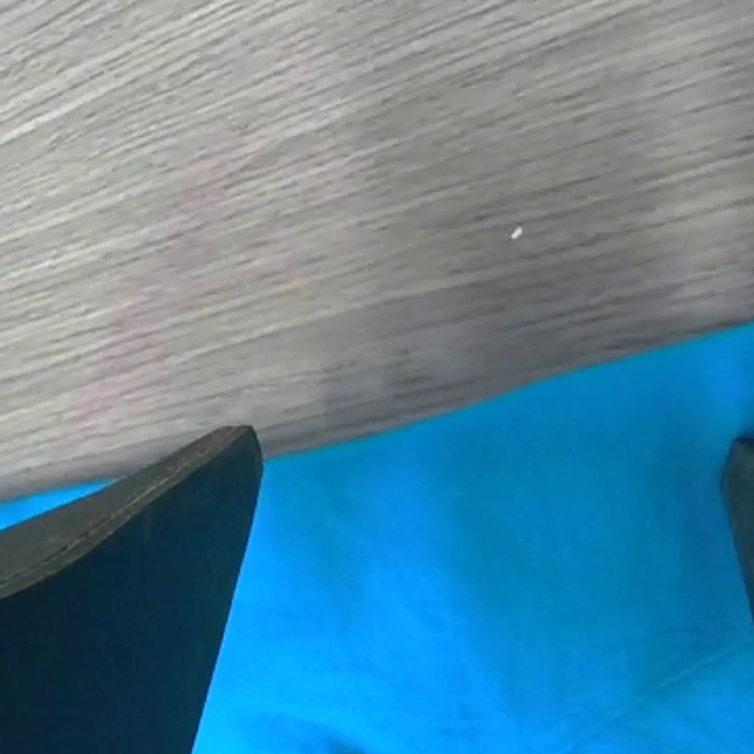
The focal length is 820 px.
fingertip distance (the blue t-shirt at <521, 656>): 5 centimeters
